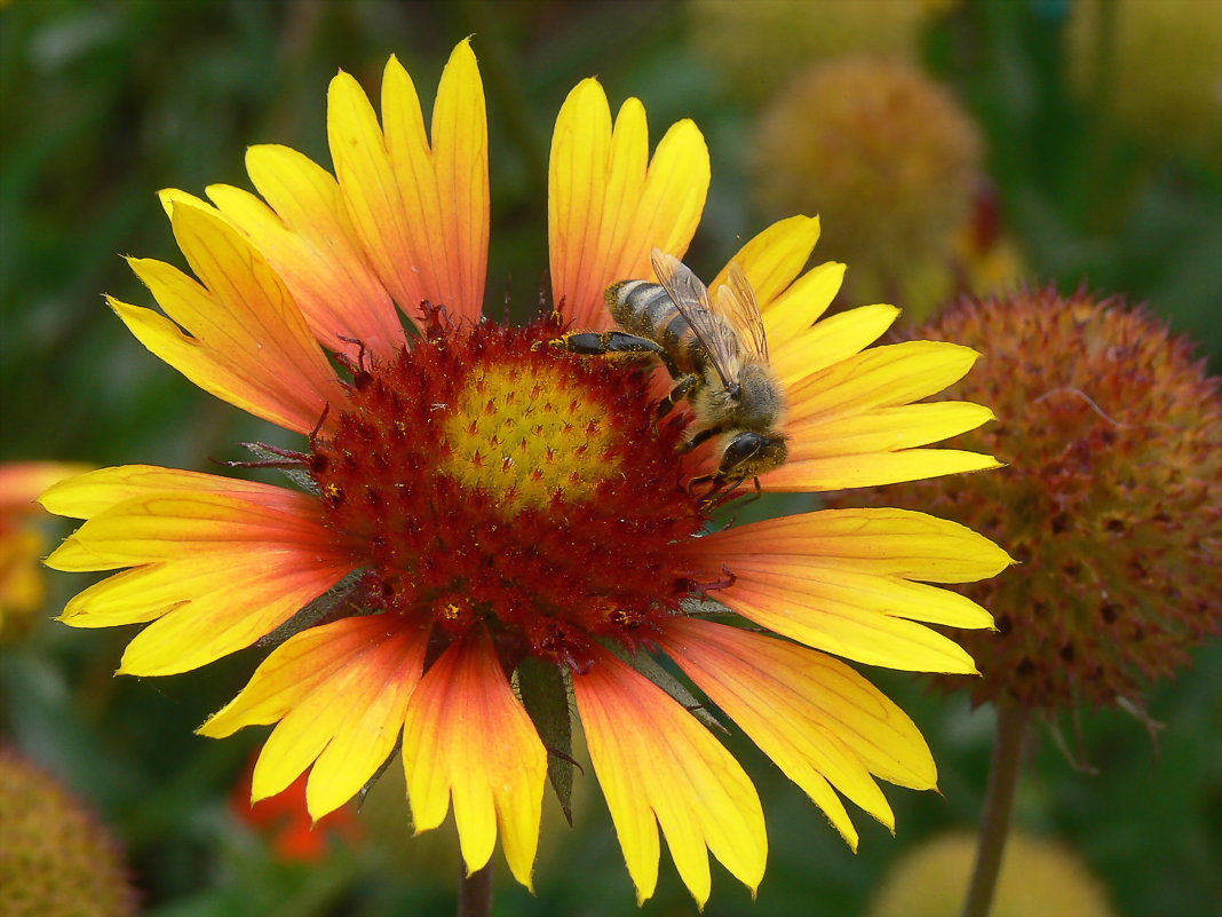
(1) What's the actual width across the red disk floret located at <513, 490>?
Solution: 2.4 centimeters
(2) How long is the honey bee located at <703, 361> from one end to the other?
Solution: 1.5 centimeters
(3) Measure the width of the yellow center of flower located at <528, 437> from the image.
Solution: 1.1 centimeters
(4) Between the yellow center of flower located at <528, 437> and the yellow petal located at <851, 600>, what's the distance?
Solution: 2.2 centimeters
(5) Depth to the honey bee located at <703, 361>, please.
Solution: 15.0 centimeters
